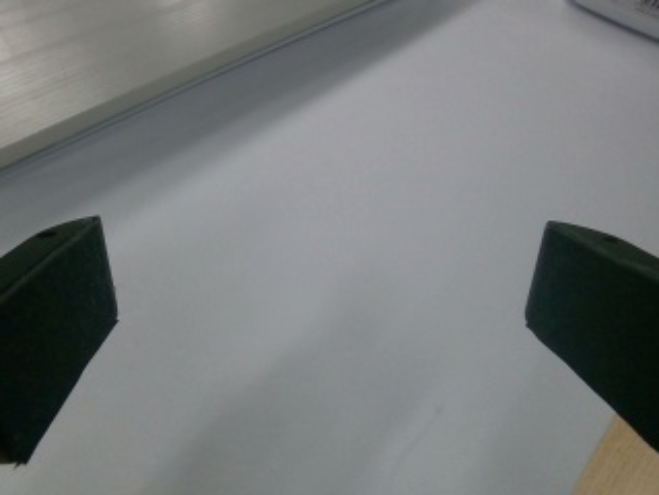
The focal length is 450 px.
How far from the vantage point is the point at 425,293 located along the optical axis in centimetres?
18.7

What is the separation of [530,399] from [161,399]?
5.10 inches

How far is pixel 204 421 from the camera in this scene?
0.471 feet

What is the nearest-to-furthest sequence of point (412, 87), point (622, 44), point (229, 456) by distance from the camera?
point (229, 456) → point (412, 87) → point (622, 44)

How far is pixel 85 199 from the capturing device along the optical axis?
19.3 centimetres

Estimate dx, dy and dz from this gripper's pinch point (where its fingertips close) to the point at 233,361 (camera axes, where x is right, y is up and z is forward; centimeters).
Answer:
(-3.5, -3.5, 4.4)

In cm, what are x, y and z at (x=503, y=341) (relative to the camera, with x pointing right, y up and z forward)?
(6.7, -3.6, 17.9)

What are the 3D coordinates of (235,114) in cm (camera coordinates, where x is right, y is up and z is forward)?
(-5.2, 7.3, 24.1)

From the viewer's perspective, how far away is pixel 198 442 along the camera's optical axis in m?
0.139

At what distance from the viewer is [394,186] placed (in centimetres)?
22.2

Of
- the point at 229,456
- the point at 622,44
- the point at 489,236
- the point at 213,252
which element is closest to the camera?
the point at 229,456

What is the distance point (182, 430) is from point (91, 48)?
0.702 ft

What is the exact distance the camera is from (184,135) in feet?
0.741

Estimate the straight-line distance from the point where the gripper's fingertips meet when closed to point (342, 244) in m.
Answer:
0.084

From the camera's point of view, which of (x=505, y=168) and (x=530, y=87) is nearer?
(x=505, y=168)

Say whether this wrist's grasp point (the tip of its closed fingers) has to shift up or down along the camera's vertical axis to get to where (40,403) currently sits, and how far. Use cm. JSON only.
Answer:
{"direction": "down", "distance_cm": 1.8}

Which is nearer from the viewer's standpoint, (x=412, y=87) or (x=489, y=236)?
(x=489, y=236)

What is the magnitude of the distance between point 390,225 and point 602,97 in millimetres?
187

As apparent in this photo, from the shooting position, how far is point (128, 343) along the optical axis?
0.156m

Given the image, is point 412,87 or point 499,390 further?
point 412,87

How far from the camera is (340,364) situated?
163mm

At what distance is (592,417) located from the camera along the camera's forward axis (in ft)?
0.542

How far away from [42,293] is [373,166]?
183mm

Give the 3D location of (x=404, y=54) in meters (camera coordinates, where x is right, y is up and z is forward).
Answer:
(0.049, 0.127, 0.299)

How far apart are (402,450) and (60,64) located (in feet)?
0.812

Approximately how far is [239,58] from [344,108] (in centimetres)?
7.1

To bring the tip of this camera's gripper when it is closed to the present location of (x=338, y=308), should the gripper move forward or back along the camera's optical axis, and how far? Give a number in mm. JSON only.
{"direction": "forward", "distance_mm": 64}
